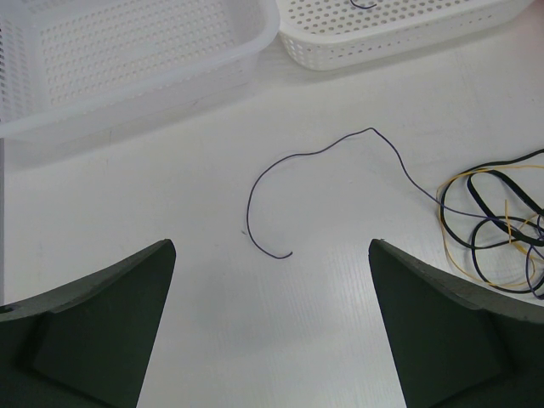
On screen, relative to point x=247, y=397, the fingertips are higher.
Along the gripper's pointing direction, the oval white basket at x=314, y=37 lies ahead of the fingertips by 10.2 in.
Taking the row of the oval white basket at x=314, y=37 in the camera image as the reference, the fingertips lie below it.
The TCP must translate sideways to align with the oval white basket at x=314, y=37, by 1.7 in right.
